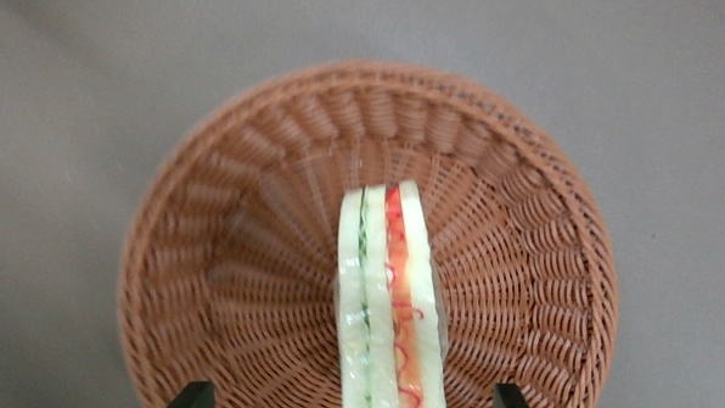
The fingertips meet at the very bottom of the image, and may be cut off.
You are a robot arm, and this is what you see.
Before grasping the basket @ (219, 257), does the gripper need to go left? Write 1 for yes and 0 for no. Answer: 1
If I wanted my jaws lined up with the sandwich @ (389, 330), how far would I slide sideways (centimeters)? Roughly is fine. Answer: 1 cm right
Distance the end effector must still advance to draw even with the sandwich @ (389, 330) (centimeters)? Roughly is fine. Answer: 7 cm
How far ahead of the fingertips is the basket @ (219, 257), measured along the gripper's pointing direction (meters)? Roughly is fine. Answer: 0.16 m
